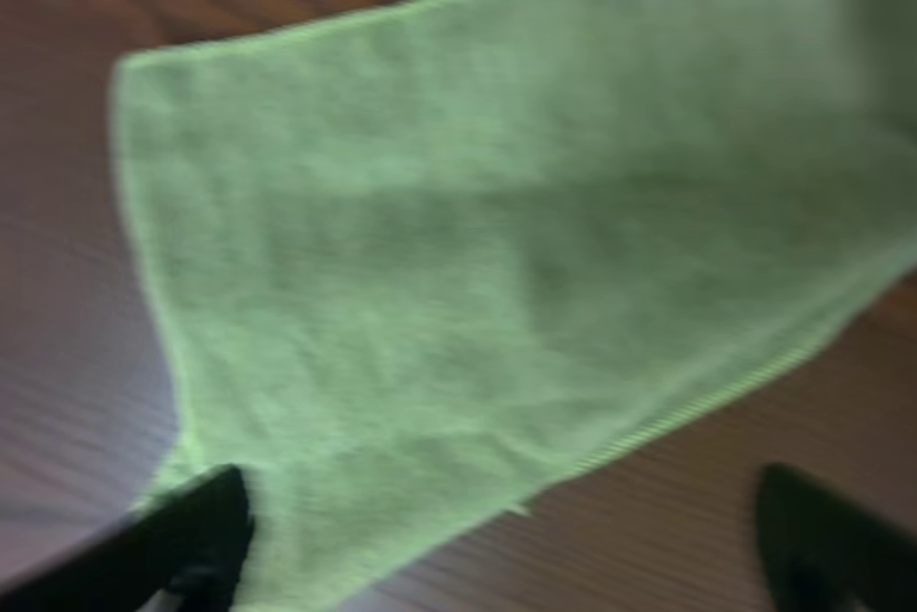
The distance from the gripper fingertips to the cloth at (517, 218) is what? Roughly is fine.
approximately 12 centimeters

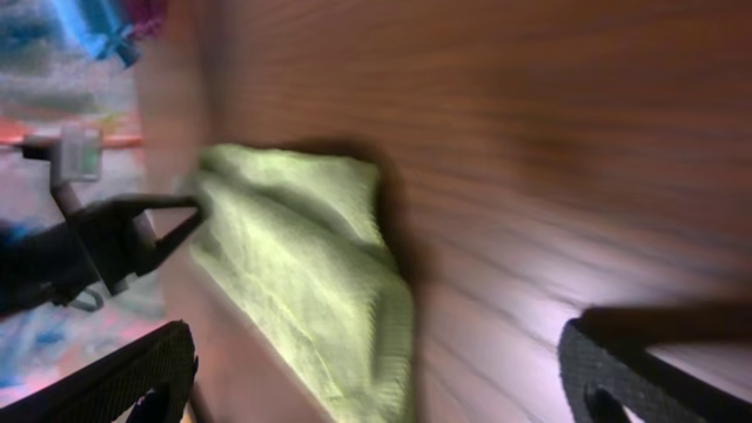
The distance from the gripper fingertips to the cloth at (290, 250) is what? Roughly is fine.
approximately 11 centimeters

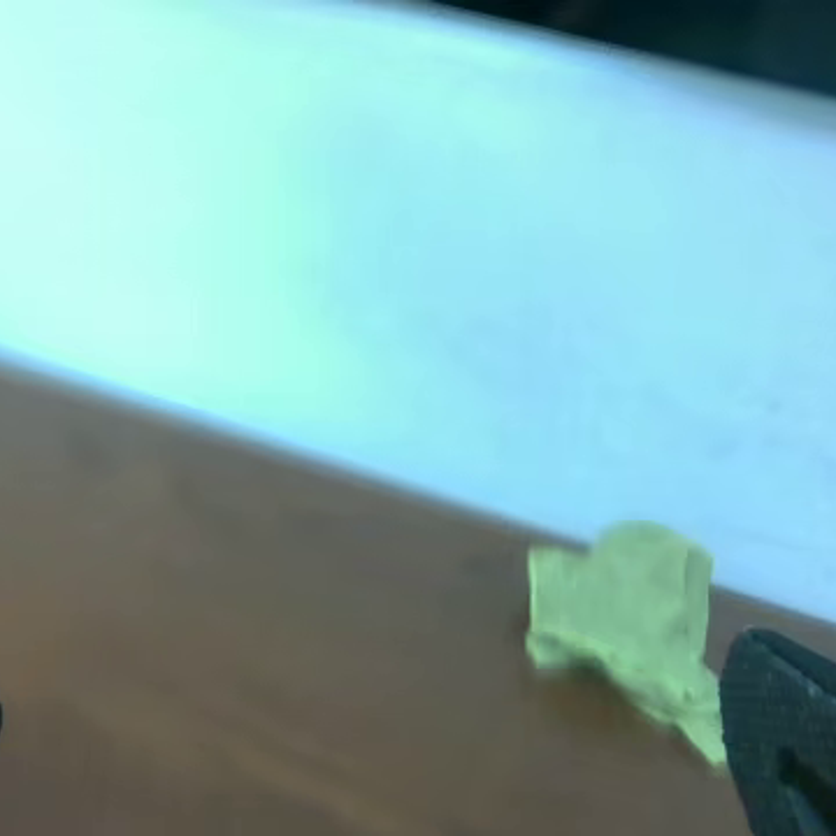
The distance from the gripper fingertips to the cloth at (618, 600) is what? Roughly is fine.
approximately 45 centimeters

